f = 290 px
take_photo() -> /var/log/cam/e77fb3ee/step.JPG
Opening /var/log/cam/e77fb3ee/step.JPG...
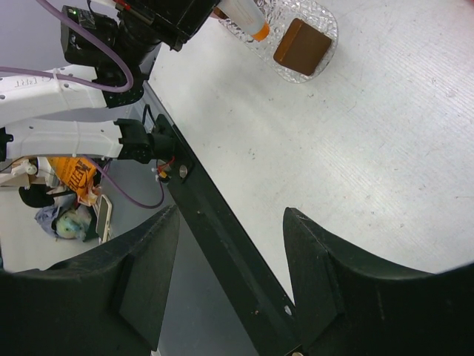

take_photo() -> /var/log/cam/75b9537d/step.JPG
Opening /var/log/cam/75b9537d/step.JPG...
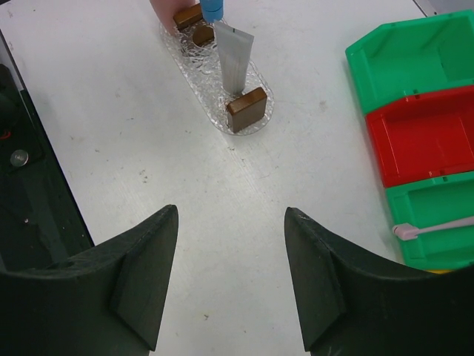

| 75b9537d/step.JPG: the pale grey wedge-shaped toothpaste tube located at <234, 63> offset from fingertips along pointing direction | 26.4 centimeters |
